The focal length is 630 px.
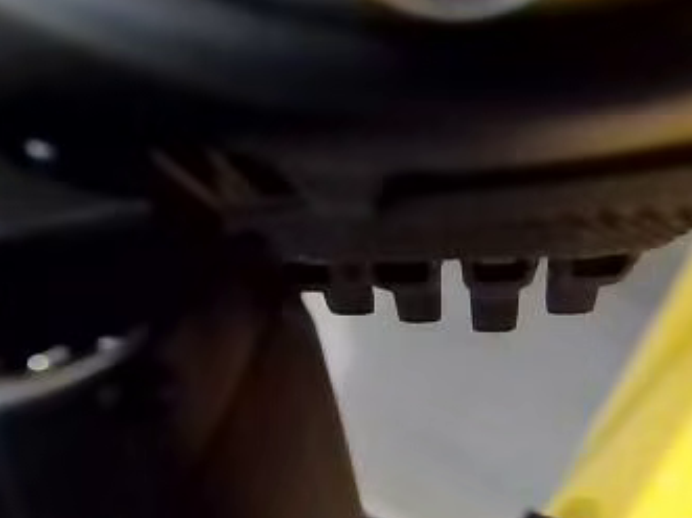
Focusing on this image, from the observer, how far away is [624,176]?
0.061 m

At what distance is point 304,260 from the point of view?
71 millimetres

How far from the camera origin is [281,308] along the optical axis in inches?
2.54

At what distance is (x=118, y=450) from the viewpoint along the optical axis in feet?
0.163

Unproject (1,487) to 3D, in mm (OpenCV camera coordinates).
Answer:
(-26, 17, 48)

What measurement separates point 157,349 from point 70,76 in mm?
23

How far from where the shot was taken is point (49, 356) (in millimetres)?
54

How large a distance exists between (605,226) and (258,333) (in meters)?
0.039

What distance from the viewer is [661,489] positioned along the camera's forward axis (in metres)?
0.249

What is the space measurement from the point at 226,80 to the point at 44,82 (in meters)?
0.014

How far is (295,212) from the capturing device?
2.50 inches

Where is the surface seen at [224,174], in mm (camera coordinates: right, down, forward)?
(-11, -7, 59)

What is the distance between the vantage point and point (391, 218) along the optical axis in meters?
0.065

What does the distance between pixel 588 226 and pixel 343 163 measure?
2.8 centimetres

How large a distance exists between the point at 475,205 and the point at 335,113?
0.68 inches

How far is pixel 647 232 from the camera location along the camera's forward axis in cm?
7.0

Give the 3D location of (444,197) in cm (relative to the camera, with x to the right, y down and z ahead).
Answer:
(1.0, -0.6, 6.3)
